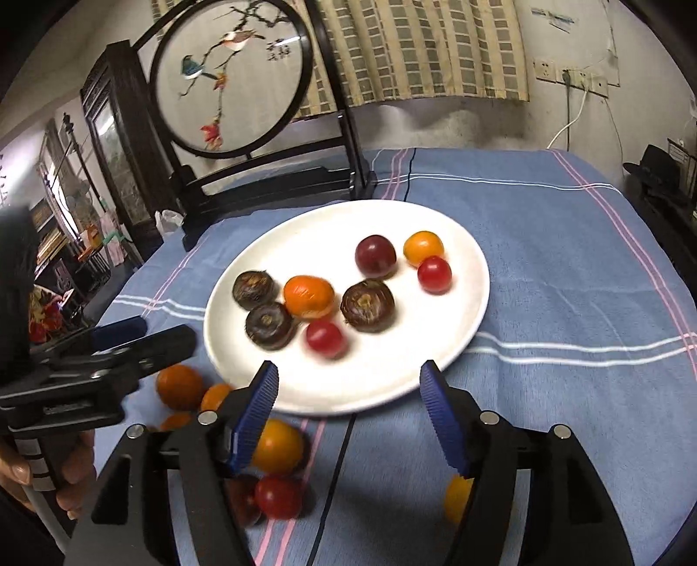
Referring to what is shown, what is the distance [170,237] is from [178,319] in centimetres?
32.8

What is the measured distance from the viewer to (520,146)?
2.443 ft

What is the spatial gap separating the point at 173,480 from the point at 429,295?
0.896 ft

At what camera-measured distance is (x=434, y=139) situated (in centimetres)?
85.7

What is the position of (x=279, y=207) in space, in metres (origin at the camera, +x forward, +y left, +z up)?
(0.439, 0.124, 0.156)

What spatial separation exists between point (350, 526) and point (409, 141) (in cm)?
109.4

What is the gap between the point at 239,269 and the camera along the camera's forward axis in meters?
0.280

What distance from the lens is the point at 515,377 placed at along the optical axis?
0.154 metres

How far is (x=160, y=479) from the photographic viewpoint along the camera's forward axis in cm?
5.1

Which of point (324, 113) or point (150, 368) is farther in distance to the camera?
point (324, 113)

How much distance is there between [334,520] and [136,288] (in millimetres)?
496

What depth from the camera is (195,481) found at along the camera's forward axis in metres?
0.046

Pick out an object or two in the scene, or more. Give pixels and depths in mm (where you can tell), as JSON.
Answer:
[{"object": "brown fruit", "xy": [368, 306], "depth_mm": 200}, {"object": "black cable", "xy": [332, 490]}, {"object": "white plate", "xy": [462, 322], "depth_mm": 177}, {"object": "red tomato", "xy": [325, 338], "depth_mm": 180}, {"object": "round embroidered screen", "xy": [231, 74]}]

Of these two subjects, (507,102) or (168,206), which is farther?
(168,206)

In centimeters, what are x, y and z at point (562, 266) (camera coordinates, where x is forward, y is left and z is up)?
(20.6, -21.3, 3.0)

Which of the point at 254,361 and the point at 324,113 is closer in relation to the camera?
the point at 254,361

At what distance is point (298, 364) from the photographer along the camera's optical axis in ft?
0.661

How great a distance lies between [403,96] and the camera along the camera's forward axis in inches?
27.01
